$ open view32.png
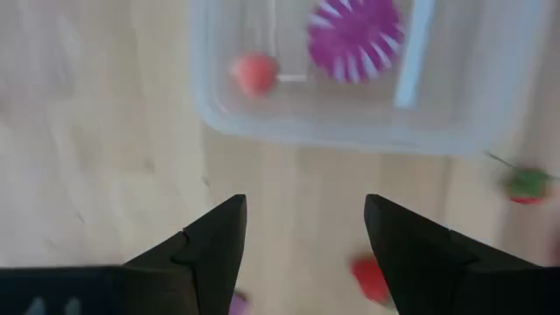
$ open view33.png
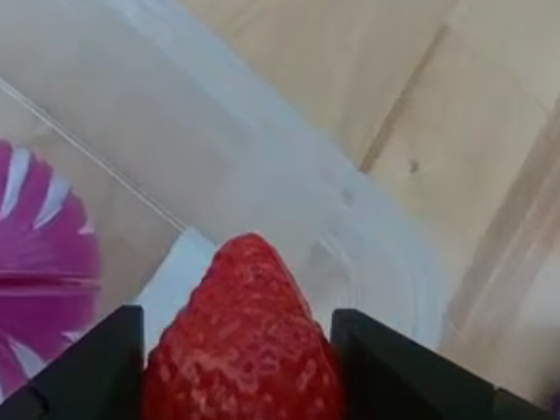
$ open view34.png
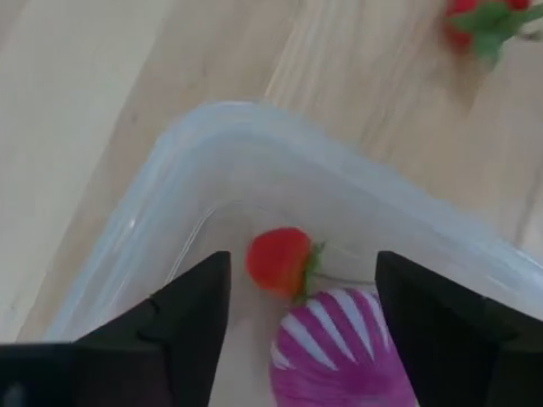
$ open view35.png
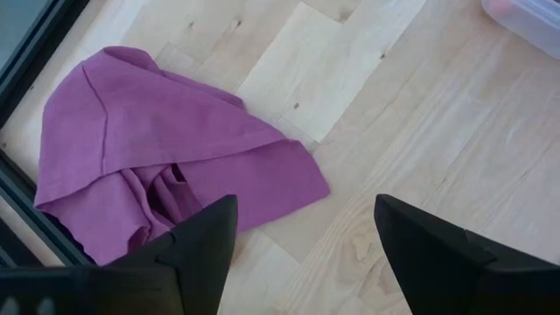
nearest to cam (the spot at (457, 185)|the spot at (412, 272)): The spot at (412, 272).
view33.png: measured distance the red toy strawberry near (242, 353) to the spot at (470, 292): 128mm.
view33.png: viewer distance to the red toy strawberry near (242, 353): 86mm.
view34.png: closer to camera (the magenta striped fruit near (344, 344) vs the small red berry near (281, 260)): The magenta striped fruit.
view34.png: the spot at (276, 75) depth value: 158mm.
